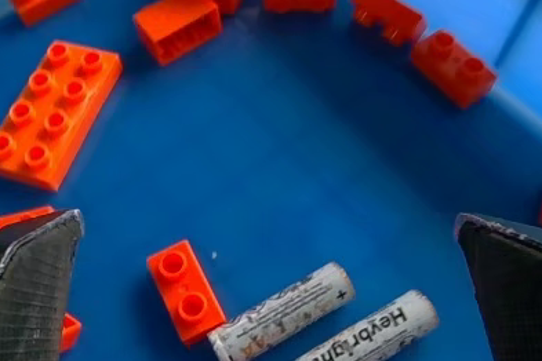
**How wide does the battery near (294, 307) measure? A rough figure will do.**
13mm

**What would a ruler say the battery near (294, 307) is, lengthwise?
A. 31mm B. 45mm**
B

